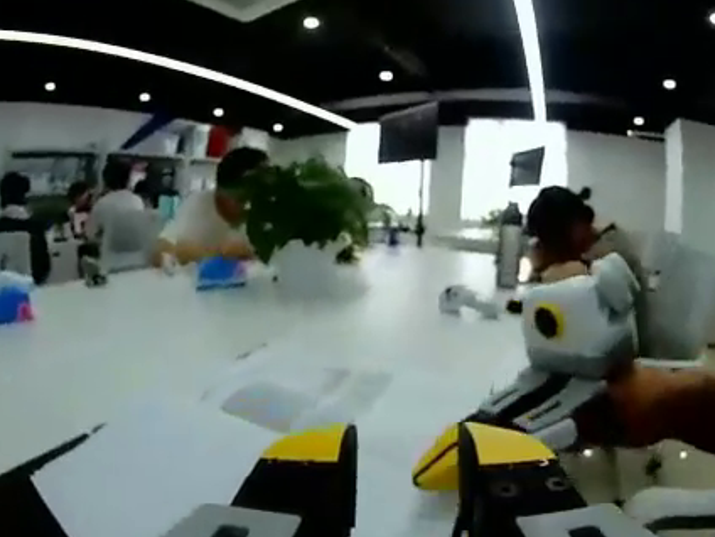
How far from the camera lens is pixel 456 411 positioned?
325 millimetres

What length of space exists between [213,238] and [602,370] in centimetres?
130.7

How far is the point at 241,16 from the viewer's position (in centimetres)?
223.0

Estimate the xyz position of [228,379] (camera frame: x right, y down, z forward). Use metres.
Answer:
(-0.152, 0.125, 0.381)

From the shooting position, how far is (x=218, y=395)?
34.2cm

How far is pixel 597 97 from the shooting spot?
3639 mm

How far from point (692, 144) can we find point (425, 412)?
527.4 cm

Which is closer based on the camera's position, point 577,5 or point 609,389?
point 609,389

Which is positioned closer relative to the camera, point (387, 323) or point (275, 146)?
point (387, 323)

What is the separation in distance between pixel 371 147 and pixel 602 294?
5839 mm

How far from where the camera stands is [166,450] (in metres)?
0.24

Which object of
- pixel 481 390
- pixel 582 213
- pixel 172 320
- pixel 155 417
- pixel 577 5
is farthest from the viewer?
pixel 577 5

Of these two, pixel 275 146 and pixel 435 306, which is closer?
pixel 435 306

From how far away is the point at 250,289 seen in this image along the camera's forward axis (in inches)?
33.78

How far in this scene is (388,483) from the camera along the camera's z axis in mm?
227

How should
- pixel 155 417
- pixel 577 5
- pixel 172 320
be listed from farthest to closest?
pixel 577 5 → pixel 172 320 → pixel 155 417

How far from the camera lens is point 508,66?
3.78 metres

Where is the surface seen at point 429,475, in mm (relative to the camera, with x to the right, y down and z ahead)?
(38, 118, 177)

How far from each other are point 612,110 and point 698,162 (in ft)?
4.77

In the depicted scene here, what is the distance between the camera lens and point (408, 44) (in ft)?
11.84

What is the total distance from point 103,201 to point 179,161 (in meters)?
2.80

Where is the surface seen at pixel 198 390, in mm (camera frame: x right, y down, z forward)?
(-179, 132, 351)

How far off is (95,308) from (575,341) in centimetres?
81.6
